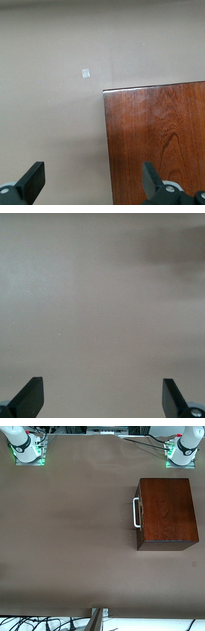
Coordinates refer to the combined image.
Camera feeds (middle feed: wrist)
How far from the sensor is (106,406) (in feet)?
1.95

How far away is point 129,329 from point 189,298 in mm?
187

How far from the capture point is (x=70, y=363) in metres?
0.59

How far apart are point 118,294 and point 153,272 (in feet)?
0.38

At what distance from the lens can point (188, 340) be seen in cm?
55.9

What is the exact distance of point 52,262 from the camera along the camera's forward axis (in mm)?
564

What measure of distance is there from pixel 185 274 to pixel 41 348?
45.3cm

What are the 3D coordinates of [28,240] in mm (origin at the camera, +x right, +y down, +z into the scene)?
(-201, -207, 563)

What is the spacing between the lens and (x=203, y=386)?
22.39 inches

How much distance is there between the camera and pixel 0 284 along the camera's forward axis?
57.9 cm

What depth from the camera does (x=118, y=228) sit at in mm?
544

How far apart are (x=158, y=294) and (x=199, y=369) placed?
0.25 metres

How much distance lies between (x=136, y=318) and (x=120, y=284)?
0.10 metres

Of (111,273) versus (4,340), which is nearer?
(111,273)

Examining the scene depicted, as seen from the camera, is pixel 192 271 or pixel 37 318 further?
pixel 37 318

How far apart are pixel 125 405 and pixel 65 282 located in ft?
1.28

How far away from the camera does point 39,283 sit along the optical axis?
572 millimetres

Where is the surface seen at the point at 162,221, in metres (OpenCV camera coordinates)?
(0.163, -0.258, 0.533)

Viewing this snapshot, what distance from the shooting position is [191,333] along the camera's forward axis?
55.7 centimetres

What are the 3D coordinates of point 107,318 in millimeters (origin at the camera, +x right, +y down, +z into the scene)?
(16, 7, 568)
